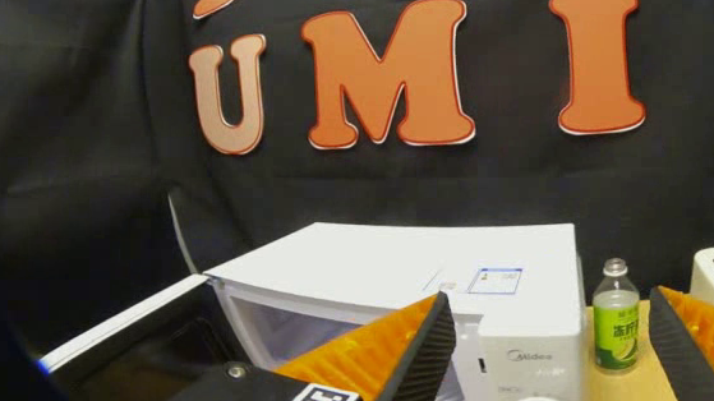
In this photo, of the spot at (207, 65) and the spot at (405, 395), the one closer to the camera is the spot at (405, 395).
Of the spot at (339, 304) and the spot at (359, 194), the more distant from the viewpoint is the spot at (359, 194).
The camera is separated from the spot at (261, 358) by 537 mm.
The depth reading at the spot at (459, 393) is 470 mm.
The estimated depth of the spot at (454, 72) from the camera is 707 mm.
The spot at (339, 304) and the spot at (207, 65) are 826 mm apart.
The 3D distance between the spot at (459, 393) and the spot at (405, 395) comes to 435 mm.
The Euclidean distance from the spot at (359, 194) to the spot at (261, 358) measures 461 mm.
